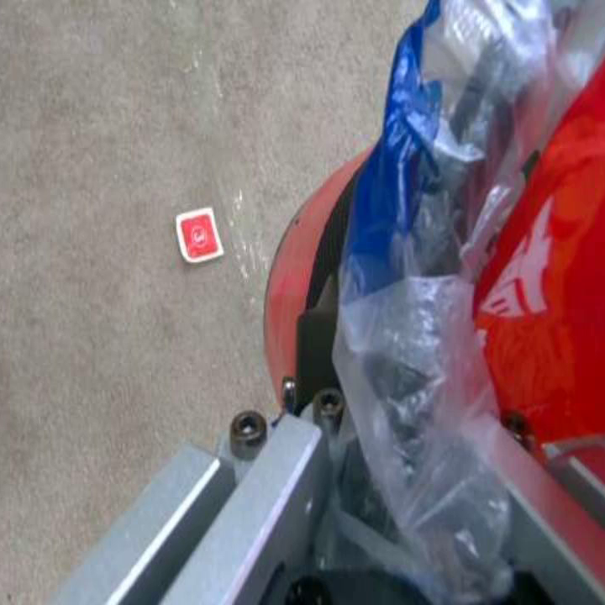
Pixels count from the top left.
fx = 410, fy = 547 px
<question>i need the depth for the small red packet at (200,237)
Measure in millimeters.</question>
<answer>About 502 mm from the camera.</answer>
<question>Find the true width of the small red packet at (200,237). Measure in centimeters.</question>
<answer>It measures about 5 cm.</answer>
